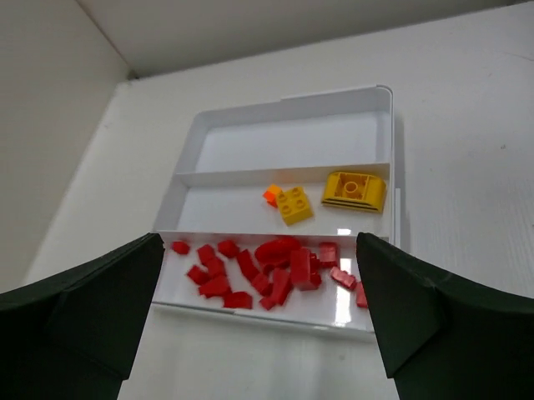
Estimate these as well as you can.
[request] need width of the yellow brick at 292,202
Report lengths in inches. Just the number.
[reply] 1.2
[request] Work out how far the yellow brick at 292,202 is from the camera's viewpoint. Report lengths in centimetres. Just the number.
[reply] 35.3
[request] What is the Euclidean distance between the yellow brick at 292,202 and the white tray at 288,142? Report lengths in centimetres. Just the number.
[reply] 10.4
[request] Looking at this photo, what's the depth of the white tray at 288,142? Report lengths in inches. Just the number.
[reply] 16.6
